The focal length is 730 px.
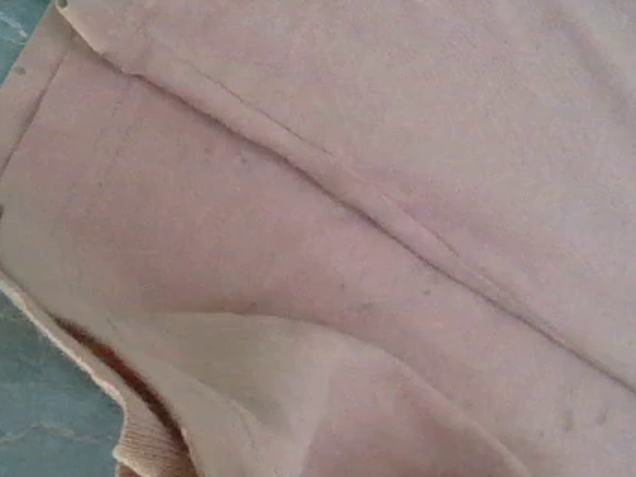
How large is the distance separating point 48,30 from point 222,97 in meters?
0.054

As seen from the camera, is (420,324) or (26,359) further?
(420,324)

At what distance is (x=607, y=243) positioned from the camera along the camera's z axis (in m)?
0.295

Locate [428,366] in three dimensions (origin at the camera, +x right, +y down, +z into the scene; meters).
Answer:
(0.038, 0.045, 0.262)

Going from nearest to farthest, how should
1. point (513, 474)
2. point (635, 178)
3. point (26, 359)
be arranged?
point (26, 359)
point (513, 474)
point (635, 178)

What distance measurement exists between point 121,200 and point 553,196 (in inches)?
6.39

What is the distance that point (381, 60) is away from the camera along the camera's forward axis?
24.7 cm

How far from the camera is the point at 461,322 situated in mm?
267

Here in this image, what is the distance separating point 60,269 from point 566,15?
202mm

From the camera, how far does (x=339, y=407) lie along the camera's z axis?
0.797 ft

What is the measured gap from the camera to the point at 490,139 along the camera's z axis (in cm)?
27.0

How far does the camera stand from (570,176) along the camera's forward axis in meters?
0.287

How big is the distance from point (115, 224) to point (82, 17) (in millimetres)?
58

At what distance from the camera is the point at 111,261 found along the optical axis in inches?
8.21

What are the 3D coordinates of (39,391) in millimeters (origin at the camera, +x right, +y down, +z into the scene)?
(-80, 44, 200)

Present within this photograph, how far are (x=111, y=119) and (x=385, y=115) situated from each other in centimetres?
9.2

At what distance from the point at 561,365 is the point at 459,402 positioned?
4.6 cm

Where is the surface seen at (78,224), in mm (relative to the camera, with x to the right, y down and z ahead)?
(-69, -4, 203)

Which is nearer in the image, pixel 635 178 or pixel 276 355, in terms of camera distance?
pixel 276 355

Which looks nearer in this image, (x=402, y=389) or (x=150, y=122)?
(x=150, y=122)

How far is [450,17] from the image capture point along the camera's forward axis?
0.259 m

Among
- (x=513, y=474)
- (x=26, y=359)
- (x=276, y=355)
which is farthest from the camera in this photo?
(x=513, y=474)

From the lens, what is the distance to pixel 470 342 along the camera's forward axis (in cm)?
26.9
